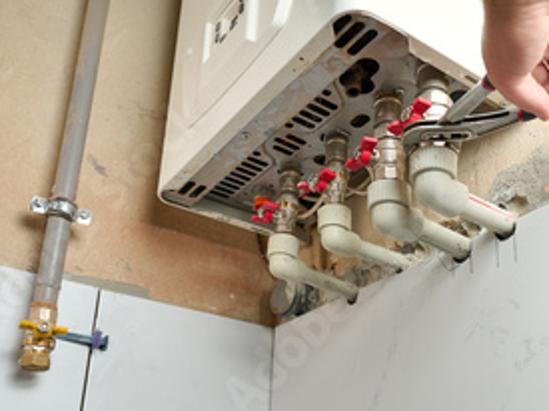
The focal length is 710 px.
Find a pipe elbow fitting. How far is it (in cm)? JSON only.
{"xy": [300, 270], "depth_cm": 86.7}
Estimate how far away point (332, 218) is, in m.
0.80
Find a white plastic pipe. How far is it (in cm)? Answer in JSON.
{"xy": [454, 192], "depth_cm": 65.2}
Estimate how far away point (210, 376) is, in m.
0.96
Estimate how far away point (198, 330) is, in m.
0.97
